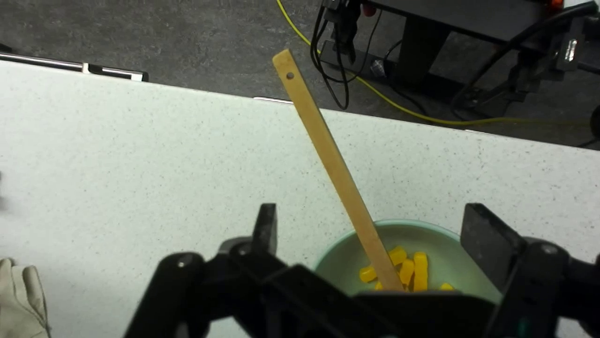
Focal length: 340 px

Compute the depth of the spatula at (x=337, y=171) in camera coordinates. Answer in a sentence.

Along the camera's viewing axis, the spatula at (x=337, y=171) is 21.3 centimeters out.

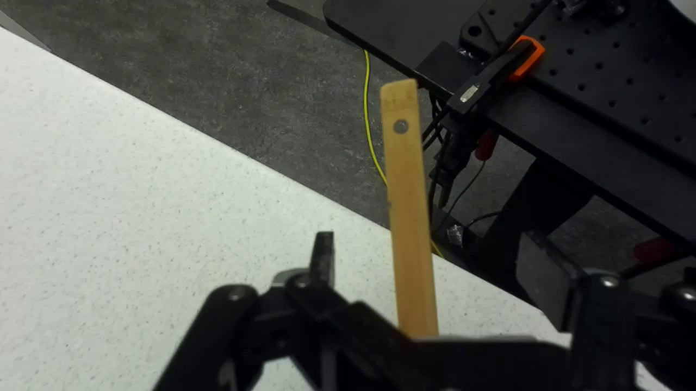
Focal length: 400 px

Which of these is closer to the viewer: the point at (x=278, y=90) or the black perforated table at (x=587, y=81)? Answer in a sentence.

In the depth comparison of the point at (x=278, y=90) and the black perforated table at (x=587, y=81), the closer one is the black perforated table at (x=587, y=81).

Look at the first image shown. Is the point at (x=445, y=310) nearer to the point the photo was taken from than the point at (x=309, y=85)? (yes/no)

yes

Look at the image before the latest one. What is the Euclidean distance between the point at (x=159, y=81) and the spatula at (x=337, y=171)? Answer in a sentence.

The spatula at (x=337, y=171) lies at a distance from the point at (x=159, y=81) of about 147.3 centimeters.

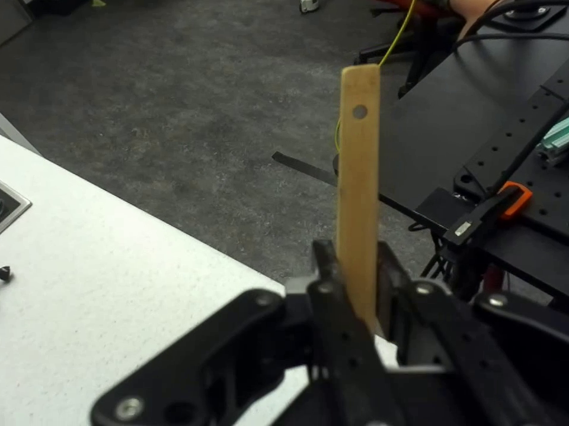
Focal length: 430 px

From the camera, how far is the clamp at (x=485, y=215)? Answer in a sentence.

Seen from the camera, the clamp at (x=485, y=215) lies at a depth of 39.7 centimeters.

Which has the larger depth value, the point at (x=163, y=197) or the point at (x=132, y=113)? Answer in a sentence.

In terms of distance to the camera, between the point at (x=163, y=197) and the point at (x=132, y=113) the larger belongs to the point at (x=132, y=113).

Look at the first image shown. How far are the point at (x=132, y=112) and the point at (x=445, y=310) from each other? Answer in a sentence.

The 3D distance between the point at (x=132, y=112) and the point at (x=445, y=310) comes to 43.2 centimeters.

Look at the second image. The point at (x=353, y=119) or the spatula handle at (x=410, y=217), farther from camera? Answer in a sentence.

Measured from the camera, the farther of the point at (x=353, y=119) and the spatula handle at (x=410, y=217) is the point at (x=353, y=119).

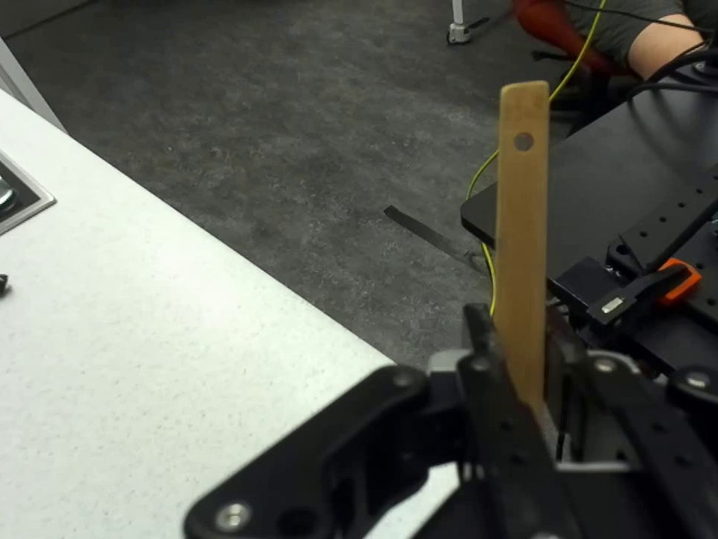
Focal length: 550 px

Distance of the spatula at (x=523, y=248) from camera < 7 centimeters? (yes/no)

no

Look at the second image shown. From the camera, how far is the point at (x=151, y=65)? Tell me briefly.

The depth of the point at (x=151, y=65) is 165.9 centimeters.

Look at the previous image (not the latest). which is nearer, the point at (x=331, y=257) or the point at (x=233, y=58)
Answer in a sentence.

Of the two, the point at (x=331, y=257) and the point at (x=233, y=58), the one nearest the camera is the point at (x=331, y=257).

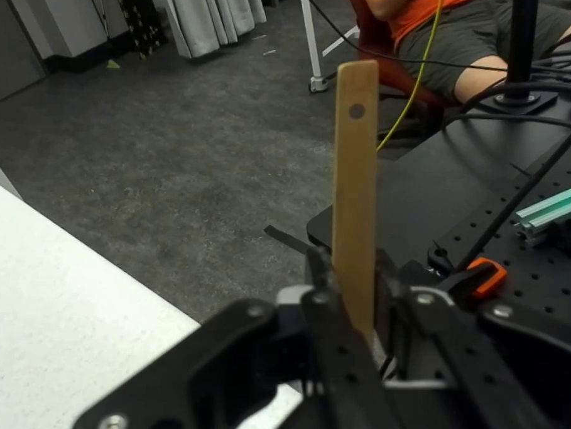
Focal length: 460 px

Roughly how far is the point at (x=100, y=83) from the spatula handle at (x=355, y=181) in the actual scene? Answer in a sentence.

A straight line from the point at (x=100, y=83) to the spatula handle at (x=355, y=181) would be 434.3 centimeters long.

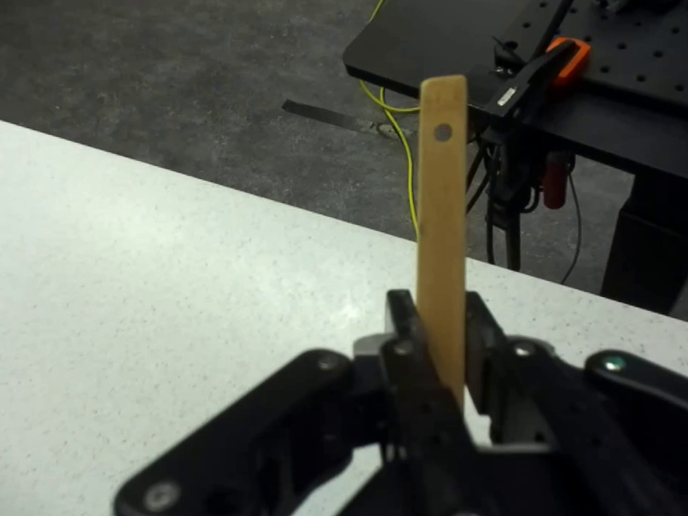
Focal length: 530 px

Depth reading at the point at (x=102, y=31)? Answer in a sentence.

In camera coordinates, the point at (x=102, y=31) has a depth of 256.4 centimeters.

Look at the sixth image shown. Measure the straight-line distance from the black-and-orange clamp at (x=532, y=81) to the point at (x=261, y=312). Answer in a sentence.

As the crow flies, the black-and-orange clamp at (x=532, y=81) to the point at (x=261, y=312) is 24.6 centimeters.

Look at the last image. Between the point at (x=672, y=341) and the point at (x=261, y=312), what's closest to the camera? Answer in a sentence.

Of the point at (x=261, y=312) and the point at (x=672, y=341), the one nearer the lens is the point at (x=672, y=341).

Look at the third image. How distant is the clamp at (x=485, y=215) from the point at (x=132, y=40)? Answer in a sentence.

The straight-line distance between the point at (x=132, y=40) and the clamp at (x=485, y=215) is 337.5 centimeters.

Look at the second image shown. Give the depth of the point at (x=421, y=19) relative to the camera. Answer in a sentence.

The z-distance from the camera to the point at (x=421, y=19) is 38.8 centimeters.

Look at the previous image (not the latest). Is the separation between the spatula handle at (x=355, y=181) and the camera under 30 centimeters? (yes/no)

yes

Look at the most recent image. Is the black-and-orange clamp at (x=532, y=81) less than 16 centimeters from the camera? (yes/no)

no

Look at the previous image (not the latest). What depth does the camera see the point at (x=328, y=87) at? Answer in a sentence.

Looking through the camera, the point at (x=328, y=87) is about 287.9 centimeters away.

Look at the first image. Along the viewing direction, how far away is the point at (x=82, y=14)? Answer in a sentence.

By my estimate, the point at (x=82, y=14) is 156.9 centimeters from the camera.

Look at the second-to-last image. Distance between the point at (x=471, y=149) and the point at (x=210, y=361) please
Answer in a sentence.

The real-world distance between the point at (x=471, y=149) and the point at (x=210, y=361) is approximately 56.9 centimeters.

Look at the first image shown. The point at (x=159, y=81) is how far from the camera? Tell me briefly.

The point at (x=159, y=81) sits 148.6 centimeters from the camera.

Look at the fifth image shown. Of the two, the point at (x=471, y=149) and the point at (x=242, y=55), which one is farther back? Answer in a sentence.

Of the point at (x=471, y=149) and the point at (x=242, y=55), the one sitting further away is the point at (x=242, y=55).

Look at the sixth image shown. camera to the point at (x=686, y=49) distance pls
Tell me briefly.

The point at (x=686, y=49) sits 37.9 centimeters from the camera.

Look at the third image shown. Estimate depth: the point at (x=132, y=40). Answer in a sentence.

The camera sees the point at (x=132, y=40) at a depth of 321.9 centimeters.

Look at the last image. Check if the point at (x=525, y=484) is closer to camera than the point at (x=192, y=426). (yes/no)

yes

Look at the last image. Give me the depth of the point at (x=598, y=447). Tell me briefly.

The point at (x=598, y=447) is at a depth of 8.8 centimeters.

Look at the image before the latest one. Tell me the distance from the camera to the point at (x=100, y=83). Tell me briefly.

The point at (x=100, y=83) sits 399.5 centimeters from the camera.

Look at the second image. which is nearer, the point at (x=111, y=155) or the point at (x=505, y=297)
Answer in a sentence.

In the comparison between the point at (x=111, y=155) and the point at (x=505, y=297), the closer to the camera is the point at (x=505, y=297).

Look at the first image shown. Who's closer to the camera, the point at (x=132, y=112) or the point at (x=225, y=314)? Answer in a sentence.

Checking the point at (x=132, y=112) against the point at (x=225, y=314), the one with less depth is the point at (x=225, y=314).

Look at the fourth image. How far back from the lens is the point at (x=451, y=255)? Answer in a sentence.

Along the camera's viewing axis, the point at (x=451, y=255) is 171.0 centimeters out.

